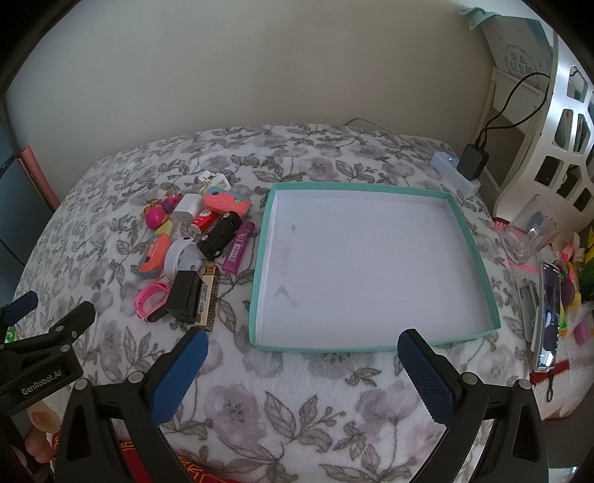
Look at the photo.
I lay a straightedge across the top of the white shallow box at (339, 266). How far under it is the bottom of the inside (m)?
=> approximately 0.02m
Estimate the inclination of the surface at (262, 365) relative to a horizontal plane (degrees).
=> approximately 0°
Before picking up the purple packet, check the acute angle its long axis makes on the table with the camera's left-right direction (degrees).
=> approximately 78°
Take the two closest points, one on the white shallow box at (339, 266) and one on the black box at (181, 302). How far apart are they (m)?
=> approximately 0.06m
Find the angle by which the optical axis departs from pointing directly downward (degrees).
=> approximately 38°
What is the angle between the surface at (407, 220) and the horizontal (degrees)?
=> approximately 0°
